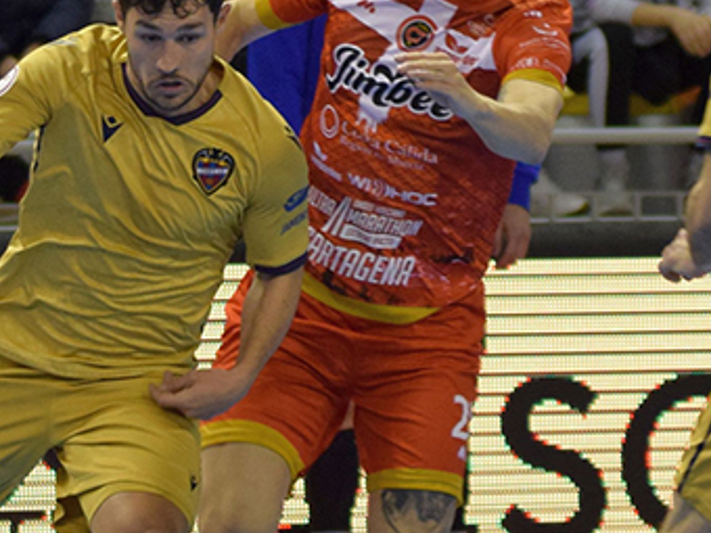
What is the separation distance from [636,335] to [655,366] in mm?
122

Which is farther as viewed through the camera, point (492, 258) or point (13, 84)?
point (492, 258)

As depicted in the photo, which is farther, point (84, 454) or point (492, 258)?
point (492, 258)

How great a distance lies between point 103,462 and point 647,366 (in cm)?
677

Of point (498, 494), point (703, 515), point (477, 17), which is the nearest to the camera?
point (703, 515)

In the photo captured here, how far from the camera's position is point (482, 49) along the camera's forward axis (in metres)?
10.3

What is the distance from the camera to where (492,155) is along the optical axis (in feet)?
35.0

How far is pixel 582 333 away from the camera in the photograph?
15.9 metres

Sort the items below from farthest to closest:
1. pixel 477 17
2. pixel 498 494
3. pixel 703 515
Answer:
pixel 498 494
pixel 477 17
pixel 703 515

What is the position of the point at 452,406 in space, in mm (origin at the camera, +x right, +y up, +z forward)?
(213, -307, 10503)

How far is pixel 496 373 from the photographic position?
15.8 metres

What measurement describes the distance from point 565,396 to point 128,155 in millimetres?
6432

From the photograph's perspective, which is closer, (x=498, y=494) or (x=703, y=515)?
(x=703, y=515)

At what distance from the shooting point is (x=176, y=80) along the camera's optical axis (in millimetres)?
9373

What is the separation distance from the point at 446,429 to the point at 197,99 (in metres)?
1.20

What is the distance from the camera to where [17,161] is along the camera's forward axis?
17915mm

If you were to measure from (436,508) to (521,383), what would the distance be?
217 inches

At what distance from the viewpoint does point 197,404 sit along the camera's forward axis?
9566 millimetres

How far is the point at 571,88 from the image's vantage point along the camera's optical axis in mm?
20274

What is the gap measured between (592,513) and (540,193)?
3540 millimetres

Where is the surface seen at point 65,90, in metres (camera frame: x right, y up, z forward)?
(-0.58, 0.35, 9.54)

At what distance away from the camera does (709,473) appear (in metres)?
8.73

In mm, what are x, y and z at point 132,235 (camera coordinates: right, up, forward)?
(-447, 63, 9630)
